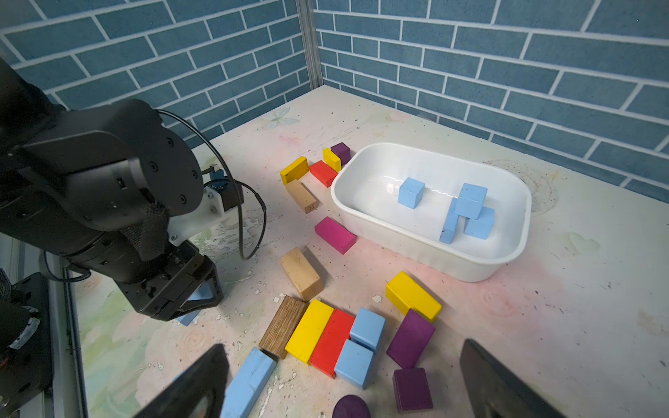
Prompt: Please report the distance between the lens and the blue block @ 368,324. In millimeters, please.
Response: I'd estimate 252mm.

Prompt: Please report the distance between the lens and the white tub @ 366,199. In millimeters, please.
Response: I'd estimate 414mm.

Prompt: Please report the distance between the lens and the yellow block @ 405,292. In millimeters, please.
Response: I'd estimate 271mm.

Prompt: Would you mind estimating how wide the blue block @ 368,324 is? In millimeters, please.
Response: I'd put it at 29mm.

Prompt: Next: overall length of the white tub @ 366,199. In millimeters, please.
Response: Maybe 249mm.

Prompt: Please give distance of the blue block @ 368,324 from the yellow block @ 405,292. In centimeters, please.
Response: About 5.6cm apart.

